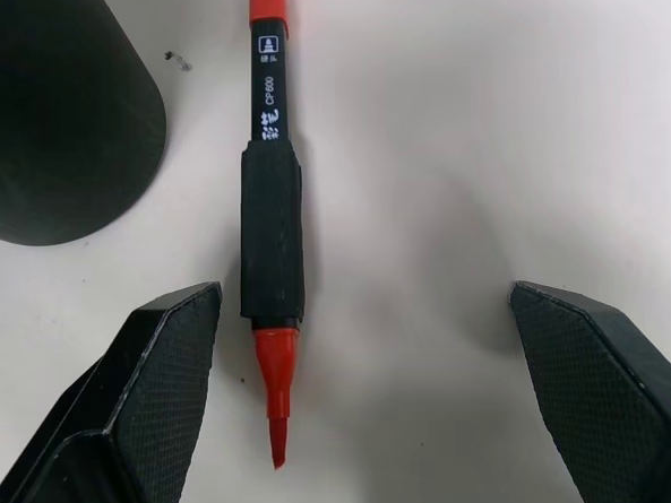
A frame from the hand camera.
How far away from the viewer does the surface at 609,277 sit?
11.0 cm

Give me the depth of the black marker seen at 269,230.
10.9 cm

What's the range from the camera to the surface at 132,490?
5.9 cm

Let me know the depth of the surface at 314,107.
12.9 cm

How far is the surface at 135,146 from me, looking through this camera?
11.5 cm

